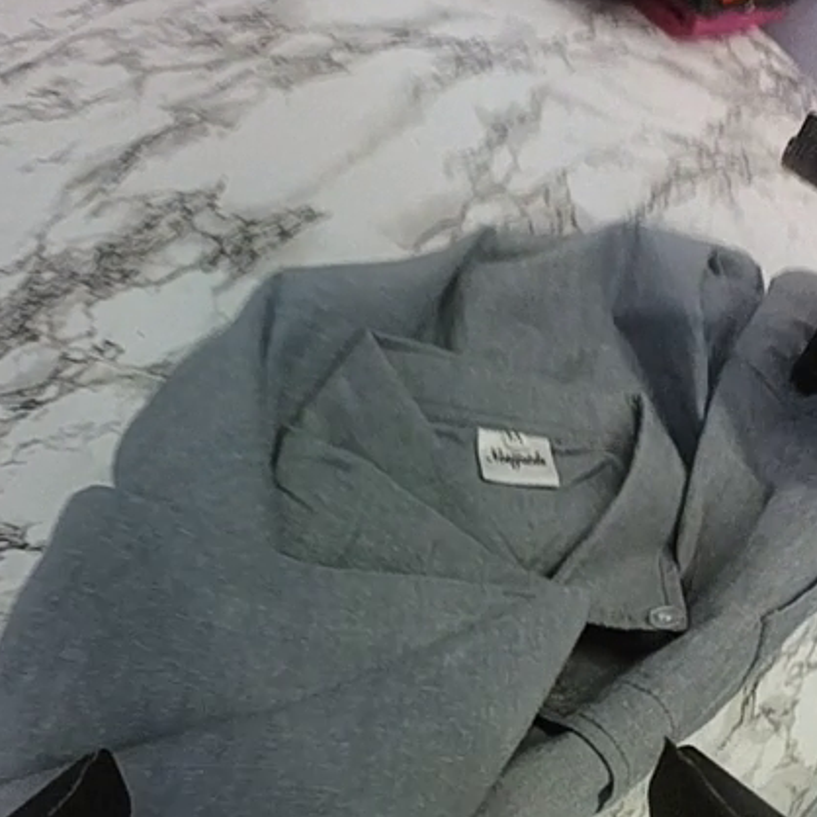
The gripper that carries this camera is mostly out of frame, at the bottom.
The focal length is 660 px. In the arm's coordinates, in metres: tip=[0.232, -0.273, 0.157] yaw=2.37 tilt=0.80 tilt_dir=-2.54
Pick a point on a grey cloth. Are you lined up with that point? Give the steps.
Grey cloth: pixel (364, 667)
Where the gripper would land, going straight down: (316, 734)
Gap right in the picture ~ 0.008 m
Gap up in the picture ~ 0.023 m
Picture right, in the arm's axes = (cos(yaw), sin(yaw)) = (cos(2.37), sin(2.37)) = (-0.717, 0.697)
Picture up, in the arm's axes = (-sin(yaw), cos(yaw)) = (-0.697, -0.717)
Move = gap right * picture right + gap up * picture up = 0.008 * (-0.717, 0.697) + 0.023 * (-0.697, -0.717) = (-0.022, -0.011) m
New position = tip + move = (0.232, -0.273) + (-0.022, -0.011) = (0.210, -0.284) m
Length of the move = sqrt((-0.022)**2 + (-0.011)**2) = 0.025 m
Lined up (within 0.02 m)? 0.025 >= 0.02, so no
